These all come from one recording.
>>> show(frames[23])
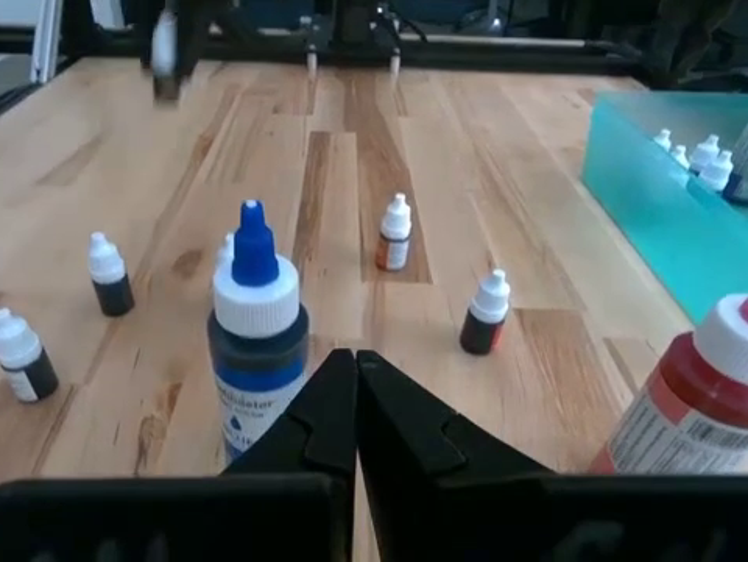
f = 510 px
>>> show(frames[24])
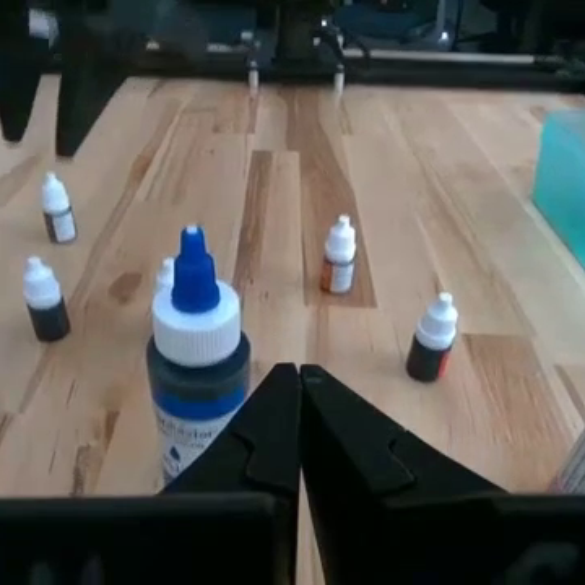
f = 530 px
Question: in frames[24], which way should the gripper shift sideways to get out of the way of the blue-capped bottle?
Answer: Right

